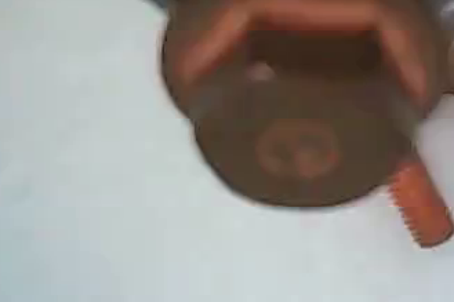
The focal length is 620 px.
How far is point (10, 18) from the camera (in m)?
0.283
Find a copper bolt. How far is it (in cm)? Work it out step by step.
Location: (425, 211)
Edge pixels: (401, 213), (438, 193)
Apparent size = √((438 - 401)² + (213 - 193)²) = 42 px
Physical size ≈ 1.7 cm
Distance from the camera = focal length · physical size / apparent size = 620 · 1.7 / 42 = 25.1 cm
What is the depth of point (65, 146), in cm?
27.6
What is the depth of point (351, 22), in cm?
6.8
